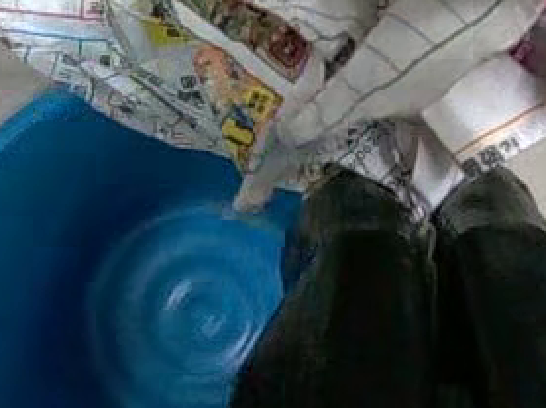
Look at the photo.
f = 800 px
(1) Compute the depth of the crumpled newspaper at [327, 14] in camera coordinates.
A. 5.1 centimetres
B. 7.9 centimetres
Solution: B
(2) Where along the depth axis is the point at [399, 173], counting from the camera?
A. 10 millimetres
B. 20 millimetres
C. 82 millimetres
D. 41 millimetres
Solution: C
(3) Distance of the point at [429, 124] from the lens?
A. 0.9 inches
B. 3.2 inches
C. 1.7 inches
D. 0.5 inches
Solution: B
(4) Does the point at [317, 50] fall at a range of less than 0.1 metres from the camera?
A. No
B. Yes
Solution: B
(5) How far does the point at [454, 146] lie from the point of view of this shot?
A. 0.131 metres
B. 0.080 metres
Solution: B
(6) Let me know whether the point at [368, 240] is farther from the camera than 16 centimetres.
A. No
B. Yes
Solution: A
